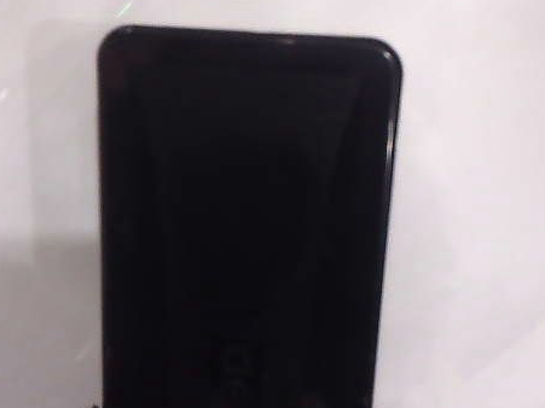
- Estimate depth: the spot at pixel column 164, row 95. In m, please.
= 0.092
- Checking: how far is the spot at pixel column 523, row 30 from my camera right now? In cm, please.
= 10.3
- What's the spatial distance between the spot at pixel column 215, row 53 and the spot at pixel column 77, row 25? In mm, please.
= 34
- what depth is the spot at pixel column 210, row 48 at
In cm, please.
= 9.1
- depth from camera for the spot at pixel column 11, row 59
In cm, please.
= 10.9
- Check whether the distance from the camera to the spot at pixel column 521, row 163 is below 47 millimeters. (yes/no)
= no
